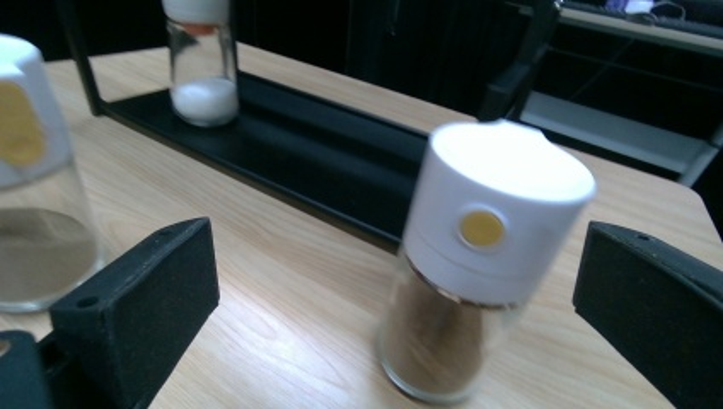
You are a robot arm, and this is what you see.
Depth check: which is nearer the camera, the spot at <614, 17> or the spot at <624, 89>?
spot at <614, 17>
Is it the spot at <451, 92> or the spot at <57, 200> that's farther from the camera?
spot at <451, 92>
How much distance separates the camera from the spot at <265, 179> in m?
0.310
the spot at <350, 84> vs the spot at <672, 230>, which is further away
spot at <350, 84>
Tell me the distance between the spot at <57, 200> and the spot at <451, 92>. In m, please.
2.109
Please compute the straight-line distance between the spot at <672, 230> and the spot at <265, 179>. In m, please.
0.397
